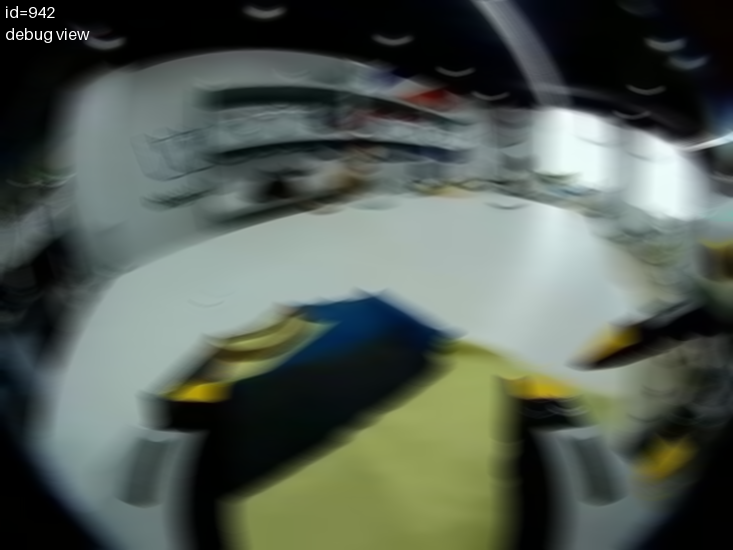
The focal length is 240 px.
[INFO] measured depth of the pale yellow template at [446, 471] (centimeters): 13.4
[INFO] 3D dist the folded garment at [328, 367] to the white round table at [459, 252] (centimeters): 40.6
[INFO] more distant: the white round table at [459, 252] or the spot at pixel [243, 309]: white round table at [459, 252]
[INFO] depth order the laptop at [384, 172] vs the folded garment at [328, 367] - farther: laptop
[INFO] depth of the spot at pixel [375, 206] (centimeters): 100.8
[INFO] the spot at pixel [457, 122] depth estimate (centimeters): 379.1
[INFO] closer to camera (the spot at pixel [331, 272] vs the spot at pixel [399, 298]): spot at pixel [399, 298]
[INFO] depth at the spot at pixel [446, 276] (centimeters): 42.2
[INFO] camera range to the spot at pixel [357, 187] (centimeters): 205.0
